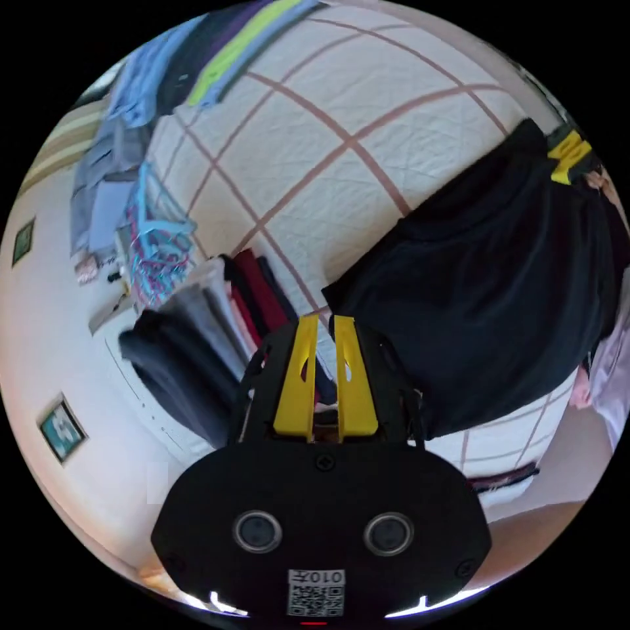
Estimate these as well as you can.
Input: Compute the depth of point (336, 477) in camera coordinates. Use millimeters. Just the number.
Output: 43
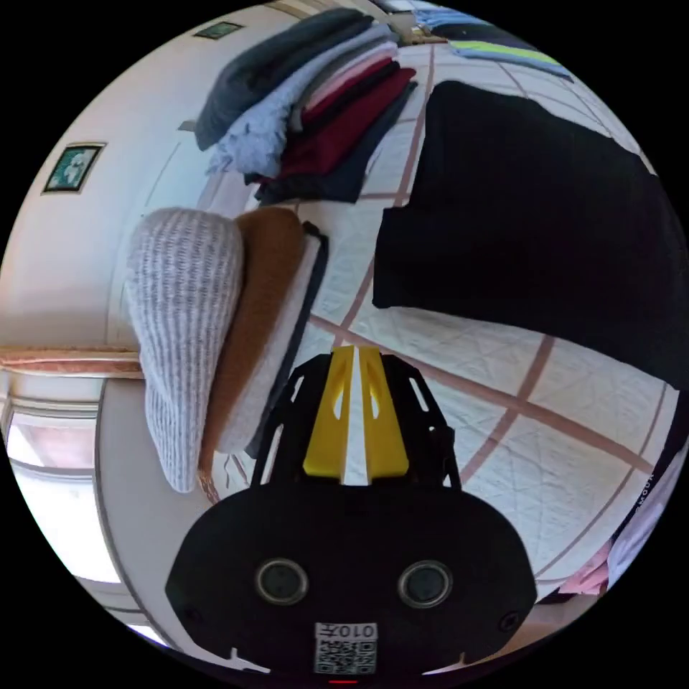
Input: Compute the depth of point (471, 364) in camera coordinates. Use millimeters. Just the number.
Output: 198
